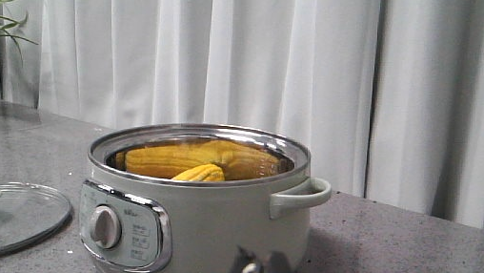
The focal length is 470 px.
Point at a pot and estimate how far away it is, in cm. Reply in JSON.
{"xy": [164, 239], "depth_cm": 40.8}
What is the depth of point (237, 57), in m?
0.889
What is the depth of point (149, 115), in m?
1.099
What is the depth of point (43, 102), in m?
1.316
